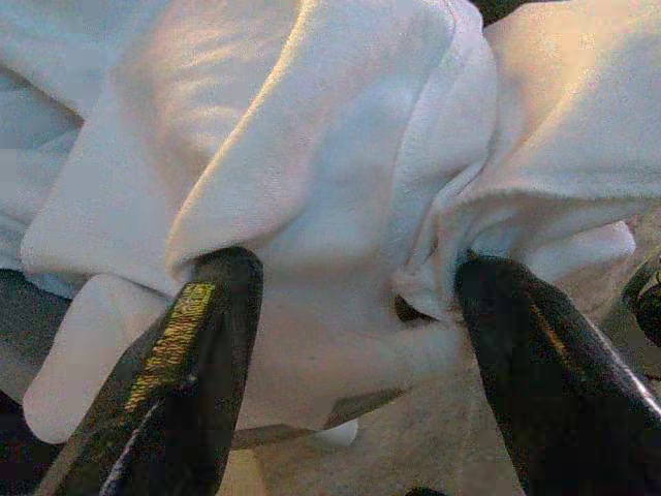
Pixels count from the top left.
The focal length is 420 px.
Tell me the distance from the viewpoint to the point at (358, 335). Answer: The depth is 10.9 cm.
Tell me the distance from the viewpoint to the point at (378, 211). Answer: The depth is 9.7 cm.
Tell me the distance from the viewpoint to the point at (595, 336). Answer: The depth is 6.6 cm.
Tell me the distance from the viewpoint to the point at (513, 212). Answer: The depth is 8.6 cm.
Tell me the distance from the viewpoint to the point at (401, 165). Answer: The depth is 9.2 cm.
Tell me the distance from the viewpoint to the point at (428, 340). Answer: The depth is 10.3 cm.
